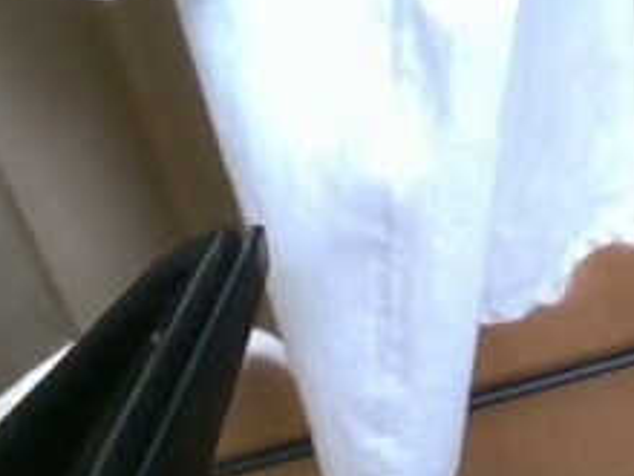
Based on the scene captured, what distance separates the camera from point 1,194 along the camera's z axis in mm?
901

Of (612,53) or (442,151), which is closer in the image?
(442,151)

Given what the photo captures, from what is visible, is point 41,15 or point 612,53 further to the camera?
point 41,15

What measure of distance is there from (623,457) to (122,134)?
1.812 feet

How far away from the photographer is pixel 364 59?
0.349 m

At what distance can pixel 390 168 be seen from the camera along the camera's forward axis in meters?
0.380

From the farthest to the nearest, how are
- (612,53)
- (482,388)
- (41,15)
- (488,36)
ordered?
(482,388) > (41,15) > (612,53) > (488,36)

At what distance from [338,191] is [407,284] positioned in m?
0.062

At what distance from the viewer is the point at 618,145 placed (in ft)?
2.130

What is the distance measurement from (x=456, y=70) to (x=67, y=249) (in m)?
0.619

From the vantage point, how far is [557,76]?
56.3 centimetres

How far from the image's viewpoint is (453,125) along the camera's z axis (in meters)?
0.369

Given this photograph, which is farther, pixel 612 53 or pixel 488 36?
pixel 612 53

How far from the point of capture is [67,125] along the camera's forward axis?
83.9 cm

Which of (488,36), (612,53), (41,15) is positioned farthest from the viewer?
(41,15)

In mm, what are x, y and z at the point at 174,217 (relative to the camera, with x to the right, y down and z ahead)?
(-128, -18, 951)

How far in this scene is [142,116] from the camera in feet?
2.872

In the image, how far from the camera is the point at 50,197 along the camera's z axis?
867mm

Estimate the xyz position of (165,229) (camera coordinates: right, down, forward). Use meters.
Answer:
(-0.136, -0.007, 0.952)

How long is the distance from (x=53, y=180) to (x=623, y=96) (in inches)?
19.02

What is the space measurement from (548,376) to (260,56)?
2.249ft

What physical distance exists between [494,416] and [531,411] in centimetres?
3.9

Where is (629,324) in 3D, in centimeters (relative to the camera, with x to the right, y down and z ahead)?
(34.5, 9.5, 100.2)
